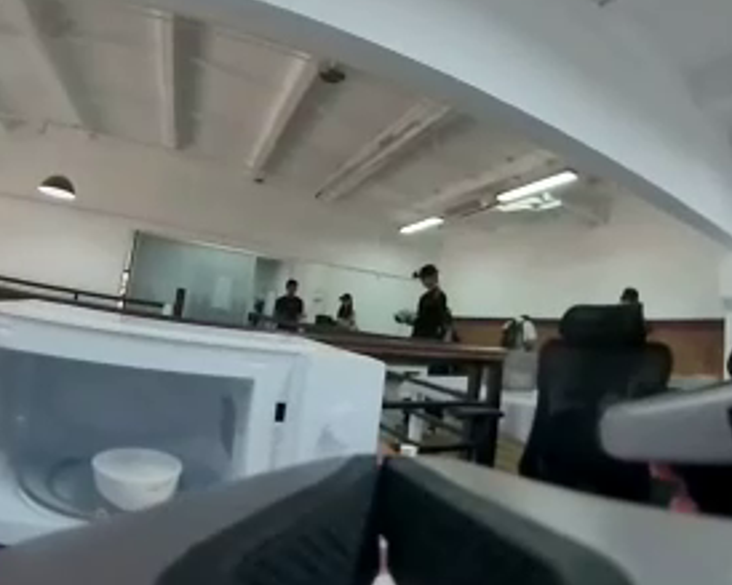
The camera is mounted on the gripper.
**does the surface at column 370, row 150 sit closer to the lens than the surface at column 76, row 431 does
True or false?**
False.

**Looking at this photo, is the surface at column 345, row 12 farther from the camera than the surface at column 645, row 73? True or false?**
False.

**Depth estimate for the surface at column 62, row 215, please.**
4.10 metres.

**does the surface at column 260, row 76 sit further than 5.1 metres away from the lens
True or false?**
False.

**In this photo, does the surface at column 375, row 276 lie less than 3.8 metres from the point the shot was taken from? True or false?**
False.

